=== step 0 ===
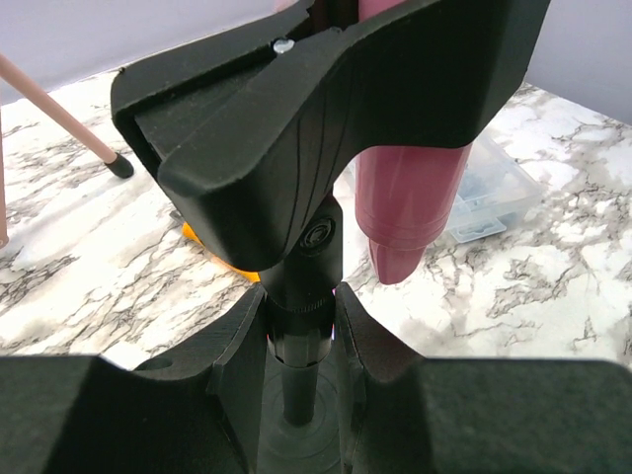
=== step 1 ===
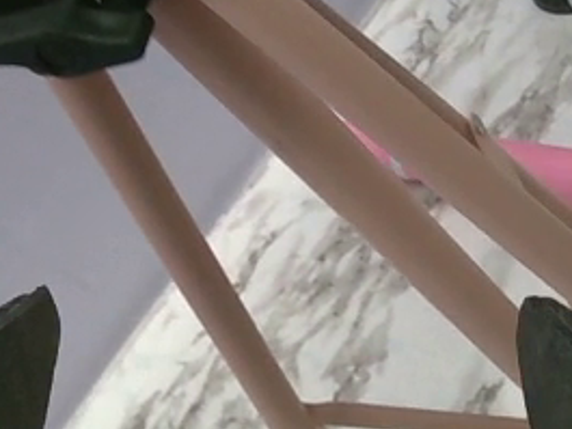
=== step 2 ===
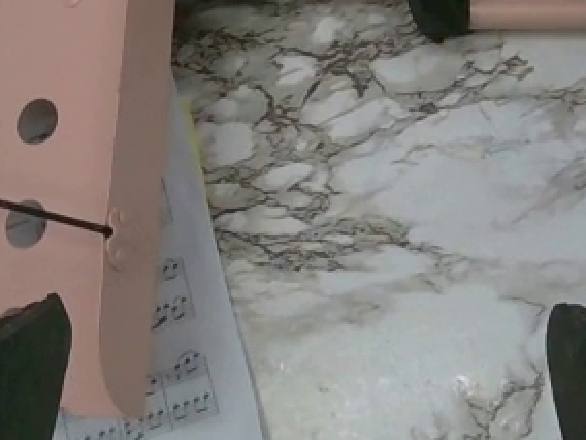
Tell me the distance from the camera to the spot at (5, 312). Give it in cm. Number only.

32.9

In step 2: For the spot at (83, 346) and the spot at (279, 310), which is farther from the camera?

spot at (279, 310)

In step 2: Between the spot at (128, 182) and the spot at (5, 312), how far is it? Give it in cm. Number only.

7.5

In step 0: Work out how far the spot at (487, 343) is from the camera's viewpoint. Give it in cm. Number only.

27.4

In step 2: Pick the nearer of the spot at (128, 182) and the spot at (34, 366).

spot at (34, 366)

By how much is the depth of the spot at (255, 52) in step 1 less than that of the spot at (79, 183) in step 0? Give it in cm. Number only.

19.8

